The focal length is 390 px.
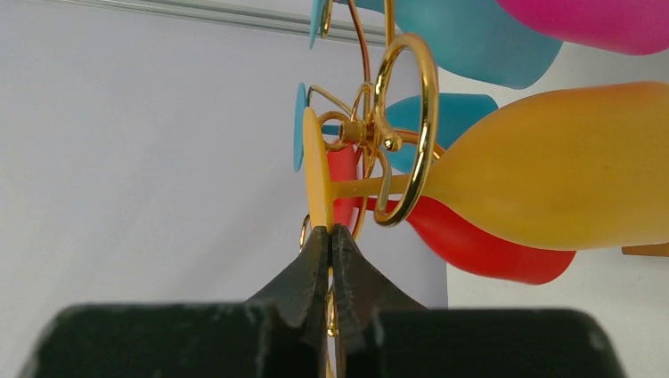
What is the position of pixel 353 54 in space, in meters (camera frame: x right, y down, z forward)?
(0.038, -0.276, 0.786)

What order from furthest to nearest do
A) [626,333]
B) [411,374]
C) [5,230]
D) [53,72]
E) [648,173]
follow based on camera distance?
[53,72]
[5,230]
[626,333]
[648,173]
[411,374]

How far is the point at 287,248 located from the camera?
0.704 m

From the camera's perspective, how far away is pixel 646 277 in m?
0.366

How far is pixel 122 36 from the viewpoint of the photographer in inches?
27.66

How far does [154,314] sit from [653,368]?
477mm

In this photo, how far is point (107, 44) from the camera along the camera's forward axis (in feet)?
2.281

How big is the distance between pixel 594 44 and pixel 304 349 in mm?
225

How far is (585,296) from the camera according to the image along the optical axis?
0.431 m

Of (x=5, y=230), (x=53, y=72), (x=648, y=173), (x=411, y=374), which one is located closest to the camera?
(x=411, y=374)

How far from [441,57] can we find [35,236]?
2.282ft

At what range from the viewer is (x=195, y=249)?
0.674 meters

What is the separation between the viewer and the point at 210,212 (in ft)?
2.256

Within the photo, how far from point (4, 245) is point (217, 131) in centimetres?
38.9

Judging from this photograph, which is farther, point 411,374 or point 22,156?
point 22,156

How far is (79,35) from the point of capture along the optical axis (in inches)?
27.12

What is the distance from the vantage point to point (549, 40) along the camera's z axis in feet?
0.828

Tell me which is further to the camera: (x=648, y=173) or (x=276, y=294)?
(x=648, y=173)

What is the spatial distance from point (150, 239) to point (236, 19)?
1.458 ft

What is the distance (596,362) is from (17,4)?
936mm

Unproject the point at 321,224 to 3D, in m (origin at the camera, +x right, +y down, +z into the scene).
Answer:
(-0.005, 0.014, 0.148)

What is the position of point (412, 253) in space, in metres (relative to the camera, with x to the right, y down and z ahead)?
(0.151, 0.127, 0.752)

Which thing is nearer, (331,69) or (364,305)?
(364,305)
